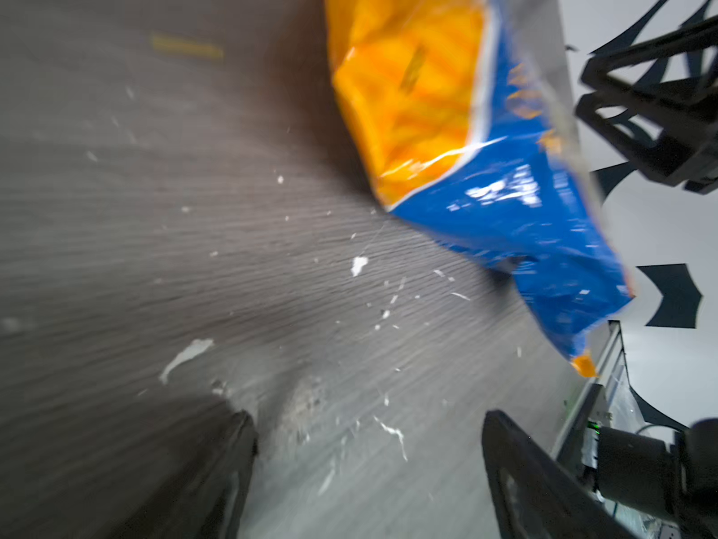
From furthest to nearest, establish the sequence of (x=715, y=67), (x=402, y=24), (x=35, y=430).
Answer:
(x=715, y=67) → (x=402, y=24) → (x=35, y=430)

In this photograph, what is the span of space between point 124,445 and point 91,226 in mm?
54

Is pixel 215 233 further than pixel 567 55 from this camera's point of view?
No

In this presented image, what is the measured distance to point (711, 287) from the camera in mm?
460

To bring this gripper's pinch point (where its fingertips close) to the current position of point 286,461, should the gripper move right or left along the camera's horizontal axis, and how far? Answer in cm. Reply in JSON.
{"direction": "left", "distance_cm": 2.7}

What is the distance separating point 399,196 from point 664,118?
174 mm

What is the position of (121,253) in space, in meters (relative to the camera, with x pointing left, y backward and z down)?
(0.065, -0.083, -0.004)

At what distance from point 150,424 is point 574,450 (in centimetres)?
36.6

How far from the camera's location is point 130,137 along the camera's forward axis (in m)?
0.085

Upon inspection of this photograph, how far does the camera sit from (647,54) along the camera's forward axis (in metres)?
0.172

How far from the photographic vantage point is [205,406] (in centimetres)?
9.5

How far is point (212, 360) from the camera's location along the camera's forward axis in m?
0.097

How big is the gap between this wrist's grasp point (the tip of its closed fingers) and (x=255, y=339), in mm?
46

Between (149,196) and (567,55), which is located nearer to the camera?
(149,196)

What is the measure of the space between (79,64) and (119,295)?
0.058 meters

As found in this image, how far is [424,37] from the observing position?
0.307ft

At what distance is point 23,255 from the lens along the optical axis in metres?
0.071

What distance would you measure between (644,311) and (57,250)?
2.414 ft

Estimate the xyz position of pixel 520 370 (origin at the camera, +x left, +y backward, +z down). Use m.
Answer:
(-0.138, -0.257, 0.080)

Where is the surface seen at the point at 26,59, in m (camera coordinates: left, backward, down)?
(0.081, -0.072, -0.048)

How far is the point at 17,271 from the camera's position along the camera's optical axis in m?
0.070

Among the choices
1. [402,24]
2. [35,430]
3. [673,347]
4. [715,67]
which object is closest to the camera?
[35,430]

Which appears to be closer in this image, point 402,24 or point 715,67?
point 402,24

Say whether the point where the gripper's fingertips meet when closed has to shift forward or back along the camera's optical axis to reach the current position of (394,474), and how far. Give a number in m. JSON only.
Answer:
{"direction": "forward", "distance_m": 0.050}

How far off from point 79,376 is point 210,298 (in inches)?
1.35

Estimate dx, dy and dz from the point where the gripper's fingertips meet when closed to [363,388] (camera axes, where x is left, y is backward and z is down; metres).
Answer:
(-0.001, -0.041, 0.003)

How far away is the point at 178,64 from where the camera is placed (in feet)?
0.310
